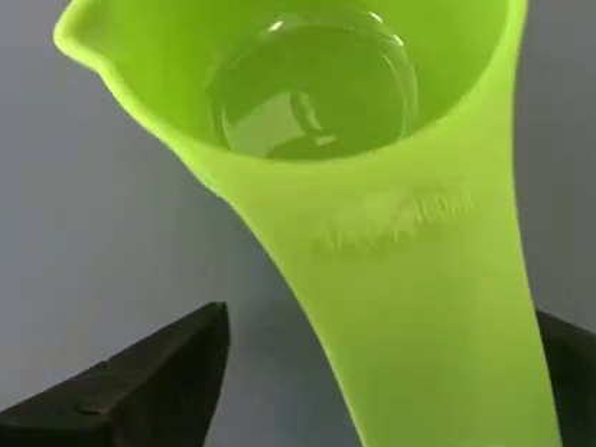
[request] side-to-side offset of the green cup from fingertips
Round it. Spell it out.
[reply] Left by one centimetre.
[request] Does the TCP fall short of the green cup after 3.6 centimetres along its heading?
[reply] No.
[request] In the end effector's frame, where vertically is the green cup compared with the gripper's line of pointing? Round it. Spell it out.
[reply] Up by five centimetres.
